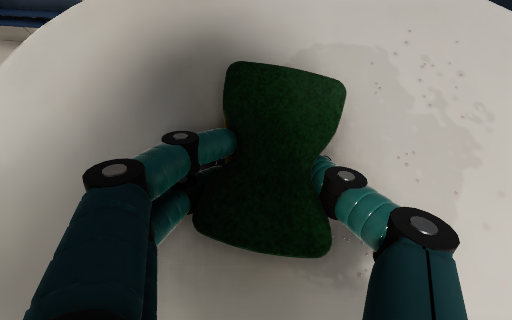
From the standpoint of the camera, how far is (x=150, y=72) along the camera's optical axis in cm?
16.6

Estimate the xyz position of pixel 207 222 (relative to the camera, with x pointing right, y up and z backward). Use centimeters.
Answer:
(-2.2, -2.8, -10.5)

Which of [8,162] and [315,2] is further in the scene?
[315,2]

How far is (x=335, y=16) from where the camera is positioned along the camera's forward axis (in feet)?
0.584

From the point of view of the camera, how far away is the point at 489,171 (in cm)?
14.1

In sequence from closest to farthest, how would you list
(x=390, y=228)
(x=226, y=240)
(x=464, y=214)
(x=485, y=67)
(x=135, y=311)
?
(x=135, y=311) < (x=390, y=228) < (x=226, y=240) < (x=464, y=214) < (x=485, y=67)

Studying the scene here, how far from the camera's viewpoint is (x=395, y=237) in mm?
76

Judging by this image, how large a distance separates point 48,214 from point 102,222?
0.405 ft

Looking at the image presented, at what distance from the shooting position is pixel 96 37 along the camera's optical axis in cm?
17.6

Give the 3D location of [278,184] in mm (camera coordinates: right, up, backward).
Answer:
(10, -11, -108)

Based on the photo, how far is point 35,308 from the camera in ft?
0.126

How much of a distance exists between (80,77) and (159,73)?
0.057m

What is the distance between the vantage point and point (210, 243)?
0.132 meters

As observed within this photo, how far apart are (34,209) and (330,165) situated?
6.82 inches

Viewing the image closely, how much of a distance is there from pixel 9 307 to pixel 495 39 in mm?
352

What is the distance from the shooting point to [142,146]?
150mm

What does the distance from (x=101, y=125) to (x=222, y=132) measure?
96 mm

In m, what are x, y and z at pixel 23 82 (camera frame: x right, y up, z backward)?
(-0.166, 0.055, -0.165)

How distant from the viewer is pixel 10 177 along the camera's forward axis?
0.476 ft

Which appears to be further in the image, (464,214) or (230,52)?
(230,52)

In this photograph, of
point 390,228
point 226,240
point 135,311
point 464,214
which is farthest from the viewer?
point 464,214

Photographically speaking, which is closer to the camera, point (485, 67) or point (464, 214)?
point (464, 214)

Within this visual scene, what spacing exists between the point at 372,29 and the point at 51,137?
23.8cm
